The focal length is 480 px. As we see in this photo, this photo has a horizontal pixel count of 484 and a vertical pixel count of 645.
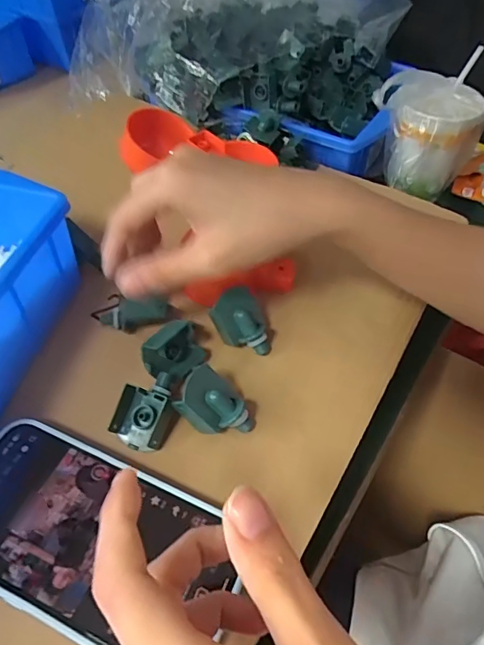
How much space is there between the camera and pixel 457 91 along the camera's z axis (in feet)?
1.324

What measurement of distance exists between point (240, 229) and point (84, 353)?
13.9 cm

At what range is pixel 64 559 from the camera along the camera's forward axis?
0.225 metres

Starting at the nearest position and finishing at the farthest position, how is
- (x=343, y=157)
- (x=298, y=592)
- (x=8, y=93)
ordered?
(x=298, y=592), (x=343, y=157), (x=8, y=93)

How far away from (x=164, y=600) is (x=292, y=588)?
3.6cm

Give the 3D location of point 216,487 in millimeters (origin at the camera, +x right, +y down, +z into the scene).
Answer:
(-14, 89, 259)

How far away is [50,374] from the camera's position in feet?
1.009

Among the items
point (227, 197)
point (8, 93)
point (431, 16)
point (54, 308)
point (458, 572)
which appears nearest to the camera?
point (227, 197)

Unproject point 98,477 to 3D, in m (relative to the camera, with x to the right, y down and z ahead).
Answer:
(-0.075, 0.080, 0.249)

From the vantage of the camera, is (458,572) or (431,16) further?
(431,16)

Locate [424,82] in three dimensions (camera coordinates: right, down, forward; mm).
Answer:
(147, -194, 389)

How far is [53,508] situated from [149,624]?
0.432 feet

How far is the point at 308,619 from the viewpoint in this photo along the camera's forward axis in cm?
13.4

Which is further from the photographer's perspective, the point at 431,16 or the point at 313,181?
the point at 431,16

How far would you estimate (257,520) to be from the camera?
0.143m

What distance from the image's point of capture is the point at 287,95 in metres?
0.431

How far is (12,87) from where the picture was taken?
25.84 inches

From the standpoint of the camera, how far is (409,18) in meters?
0.575

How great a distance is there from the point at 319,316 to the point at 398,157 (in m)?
0.194

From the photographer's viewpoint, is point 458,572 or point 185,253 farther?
point 458,572

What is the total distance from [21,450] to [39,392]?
49 millimetres

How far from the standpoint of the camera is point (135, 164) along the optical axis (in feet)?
1.263

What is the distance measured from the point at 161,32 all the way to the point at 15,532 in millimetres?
423
